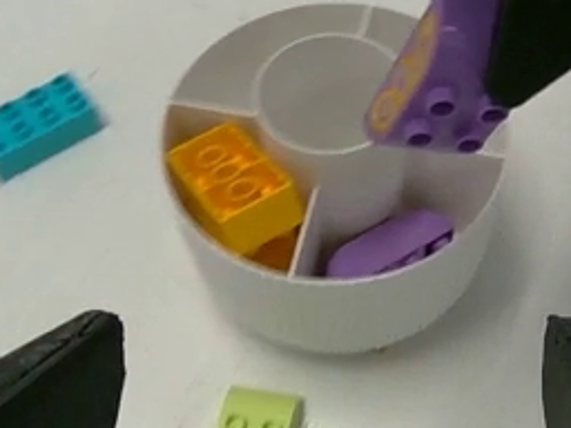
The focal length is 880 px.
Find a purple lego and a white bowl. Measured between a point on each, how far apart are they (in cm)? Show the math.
Purple lego: pixel (389, 244), depth ~ 38.2 cm
White bowl: pixel (335, 319), depth ~ 36.0 cm
Difference across the image ~ 3.8 cm
Depth difference = 38.2 - 36.0 = 2.2 cm
Distance = sqrt(difference across the image**2 + depth difference**2) = sqrt(3.8**2 + 2.2**2) = 4.4 cm
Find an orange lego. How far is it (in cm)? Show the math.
Position in the image: (235, 186)
Opposite edges: (193, 213), (277, 162)
Size in the image = sqrt((277 - 193)**2 + (213 - 162)**2) = 98 px
Real size ~ 3.9 cm
Distance from the camera = focal length * real size / size in the image = 880 * 3.9 / 98 = 35.0 cm
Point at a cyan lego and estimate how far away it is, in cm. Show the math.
Position in the image: (34, 123)
Opposite edges: (20, 97), (52, 155)
Size in the image = sqrt((52 - 20)**2 + (155 - 97)**2) = 66 px
Real size ~ 3.7 cm
Distance from the camera = focal length * real size / size in the image = 880 * 3.7 / 66 = 49.3 cm
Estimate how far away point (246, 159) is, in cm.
36.9
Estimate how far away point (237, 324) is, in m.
0.429
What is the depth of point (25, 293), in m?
0.438
